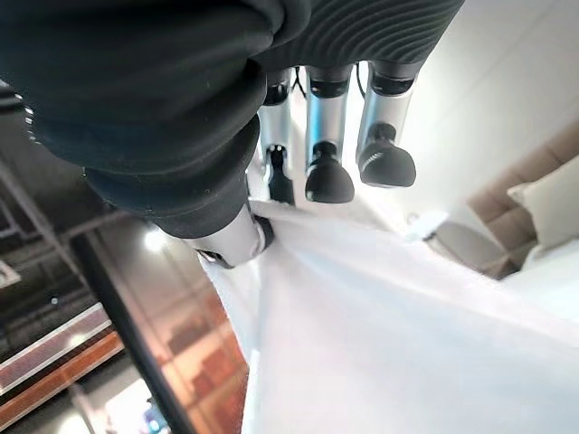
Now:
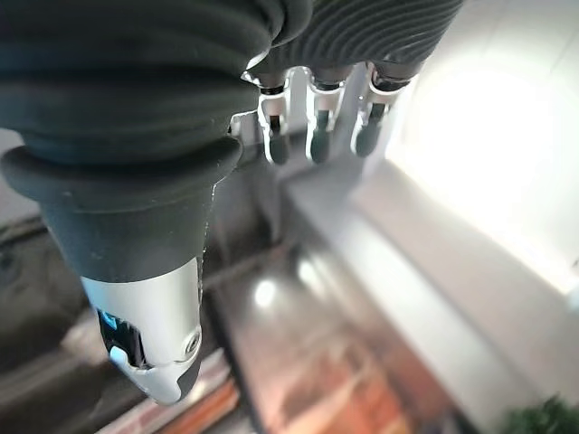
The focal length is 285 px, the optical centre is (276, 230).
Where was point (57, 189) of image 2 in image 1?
on the gripper
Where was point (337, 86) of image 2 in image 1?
on the gripper
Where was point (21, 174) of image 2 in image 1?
on the gripper
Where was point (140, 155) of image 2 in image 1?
on the gripper
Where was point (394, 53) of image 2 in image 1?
on the gripper
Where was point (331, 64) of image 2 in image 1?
on the gripper
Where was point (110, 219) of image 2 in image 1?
on the gripper
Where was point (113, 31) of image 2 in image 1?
on the gripper
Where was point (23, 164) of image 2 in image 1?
on the gripper
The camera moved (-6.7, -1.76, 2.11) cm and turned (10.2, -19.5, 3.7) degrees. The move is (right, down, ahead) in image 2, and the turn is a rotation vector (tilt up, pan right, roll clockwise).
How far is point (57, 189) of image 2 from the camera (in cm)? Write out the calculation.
Same point in image 1: it moves with the camera, so can't triangulate
Depth ~ 6.1 cm
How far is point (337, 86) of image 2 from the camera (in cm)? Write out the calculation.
Same point in image 1: it moves with the camera, so can't triangulate
Depth ~ 14.2 cm
